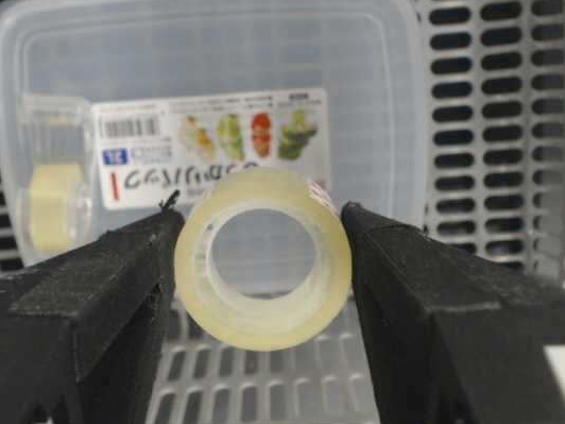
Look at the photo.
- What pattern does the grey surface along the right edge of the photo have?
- Rows of rounded slots
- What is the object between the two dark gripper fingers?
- A roll of clear tape
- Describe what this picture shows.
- Two dark gripper fingers hold a roll of clear tape above a translucent plastic container that has a printed label and another roll of tape at its left side.
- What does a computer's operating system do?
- It manages the computer's hardware and lets other programs run.
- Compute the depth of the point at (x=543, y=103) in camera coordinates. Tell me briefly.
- Roughly 0.401 metres from the viewpoint.
